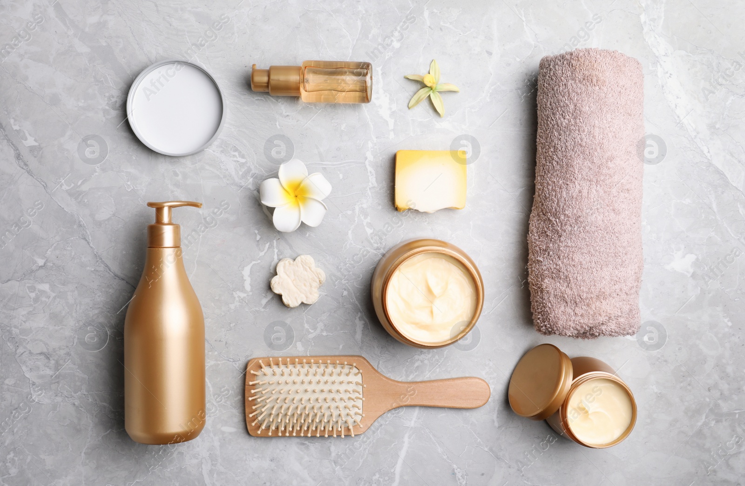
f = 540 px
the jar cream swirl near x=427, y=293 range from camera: 51.3 cm.
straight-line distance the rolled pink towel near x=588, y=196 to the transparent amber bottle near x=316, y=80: 28.8 cm.
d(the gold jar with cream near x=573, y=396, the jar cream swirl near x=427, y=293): 17.4 cm.
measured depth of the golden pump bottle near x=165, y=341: 49.6 cm.
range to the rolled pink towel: 52.1 cm.
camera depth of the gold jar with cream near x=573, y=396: 52.3 cm.
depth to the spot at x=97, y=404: 56.2 cm.
